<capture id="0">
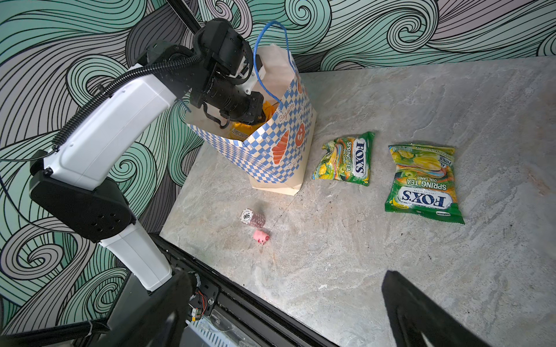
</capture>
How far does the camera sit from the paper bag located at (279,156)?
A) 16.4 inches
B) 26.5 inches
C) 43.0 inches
A) 16.4 inches
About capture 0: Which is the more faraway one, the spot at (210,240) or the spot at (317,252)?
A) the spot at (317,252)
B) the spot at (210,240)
B) the spot at (210,240)
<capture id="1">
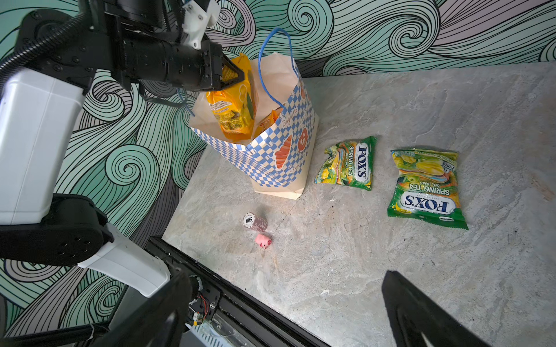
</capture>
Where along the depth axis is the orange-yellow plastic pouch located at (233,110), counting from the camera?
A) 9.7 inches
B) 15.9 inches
B) 15.9 inches
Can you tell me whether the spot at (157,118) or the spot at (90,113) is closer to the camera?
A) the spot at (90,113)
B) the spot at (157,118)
A) the spot at (90,113)
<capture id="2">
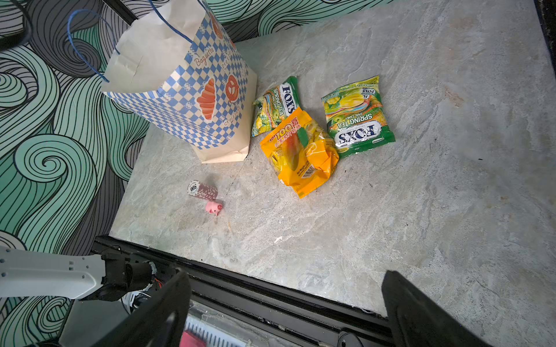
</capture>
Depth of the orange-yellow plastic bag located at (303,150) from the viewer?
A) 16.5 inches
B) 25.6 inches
A) 16.5 inches
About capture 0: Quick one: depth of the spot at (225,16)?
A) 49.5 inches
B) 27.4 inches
B) 27.4 inches
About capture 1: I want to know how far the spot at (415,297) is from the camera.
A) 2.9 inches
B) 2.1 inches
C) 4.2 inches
A) 2.9 inches
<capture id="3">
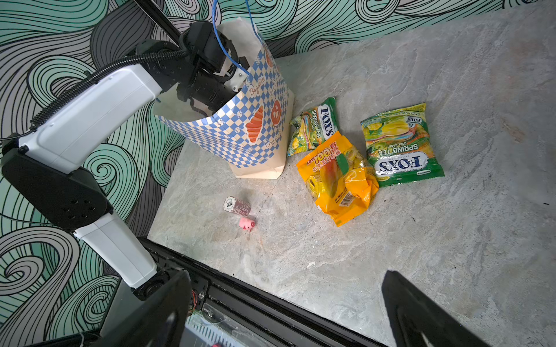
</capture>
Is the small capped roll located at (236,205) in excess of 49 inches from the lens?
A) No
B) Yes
A) No
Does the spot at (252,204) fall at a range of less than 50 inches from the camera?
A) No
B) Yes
B) Yes
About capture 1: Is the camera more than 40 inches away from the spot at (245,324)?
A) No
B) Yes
A) No
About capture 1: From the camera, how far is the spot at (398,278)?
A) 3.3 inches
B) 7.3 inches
A) 3.3 inches
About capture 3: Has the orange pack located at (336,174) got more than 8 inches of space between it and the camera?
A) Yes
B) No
A) Yes
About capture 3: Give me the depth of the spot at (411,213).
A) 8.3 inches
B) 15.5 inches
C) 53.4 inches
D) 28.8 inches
B) 15.5 inches
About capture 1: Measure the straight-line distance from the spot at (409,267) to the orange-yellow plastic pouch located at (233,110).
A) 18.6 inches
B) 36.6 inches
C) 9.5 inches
A) 18.6 inches
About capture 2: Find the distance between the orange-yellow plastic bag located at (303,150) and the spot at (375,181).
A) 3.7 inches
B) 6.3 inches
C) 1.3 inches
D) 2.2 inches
B) 6.3 inches
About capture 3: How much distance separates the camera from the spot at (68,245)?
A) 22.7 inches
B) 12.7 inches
A) 22.7 inches
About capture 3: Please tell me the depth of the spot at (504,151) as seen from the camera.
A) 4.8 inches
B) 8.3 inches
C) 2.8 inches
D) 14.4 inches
D) 14.4 inches
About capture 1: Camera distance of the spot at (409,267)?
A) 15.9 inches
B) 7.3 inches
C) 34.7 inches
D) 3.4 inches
A) 15.9 inches
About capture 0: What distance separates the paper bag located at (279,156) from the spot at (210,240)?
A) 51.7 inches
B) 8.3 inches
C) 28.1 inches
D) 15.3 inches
D) 15.3 inches
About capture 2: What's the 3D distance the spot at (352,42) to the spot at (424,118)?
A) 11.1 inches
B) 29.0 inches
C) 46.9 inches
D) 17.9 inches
A) 11.1 inches
